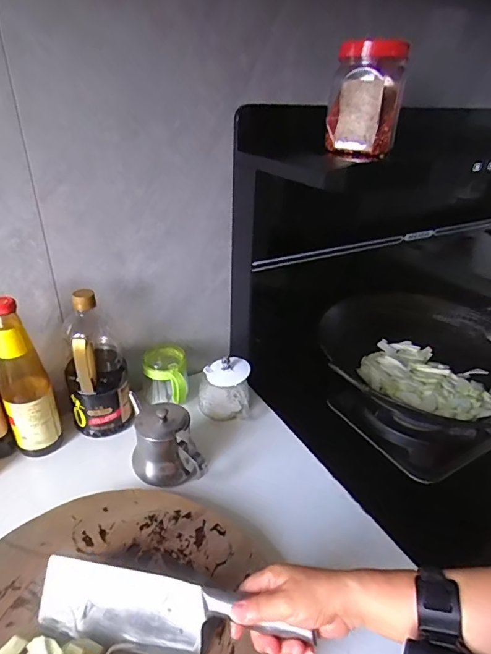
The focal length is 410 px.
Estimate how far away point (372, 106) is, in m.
0.556
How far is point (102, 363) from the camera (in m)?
0.661
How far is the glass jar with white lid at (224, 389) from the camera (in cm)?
77.6
